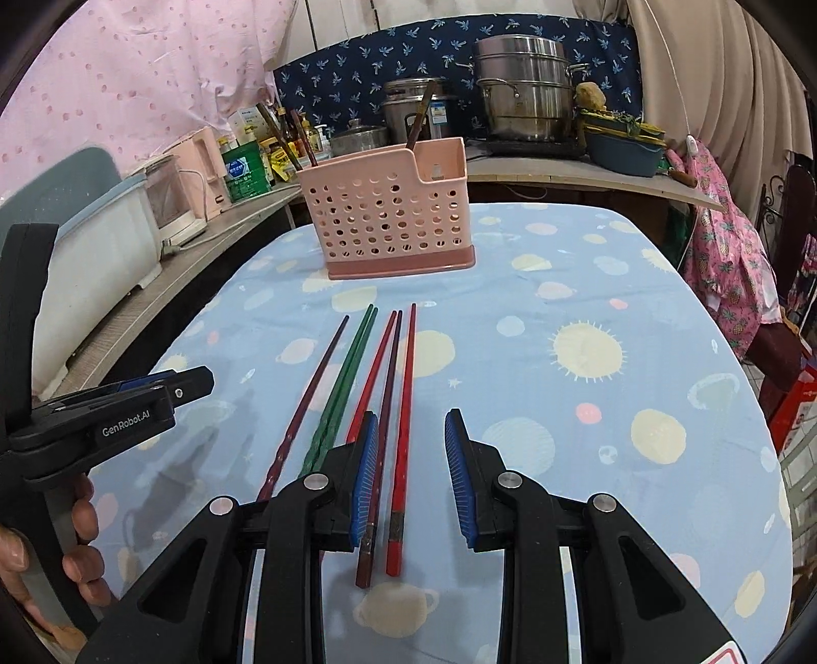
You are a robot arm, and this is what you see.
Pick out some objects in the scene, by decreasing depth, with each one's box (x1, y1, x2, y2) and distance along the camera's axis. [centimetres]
- metal pot lid: [331, 118, 388, 139], 81.1 cm
- silver rice cooker: [381, 77, 457, 144], 73.4 cm
- metal pot lid: [383, 77, 451, 103], 71.8 cm
- blue plastic basin: [585, 132, 664, 177], 53.6 cm
- pink plastic basket: [299, 137, 475, 279], 32.4 cm
- dark brown chopstick: [406, 80, 436, 150], 24.5 cm
- red chopstick: [346, 311, 397, 444], 21.9 cm
- green chopstick: [313, 308, 378, 472], 20.9 cm
- green chopstick: [299, 304, 377, 477], 20.5 cm
- red chopstick: [257, 315, 349, 501], 19.7 cm
- red chopstick: [355, 311, 402, 589], 15.3 cm
- red chopstick: [386, 303, 416, 577], 14.6 cm

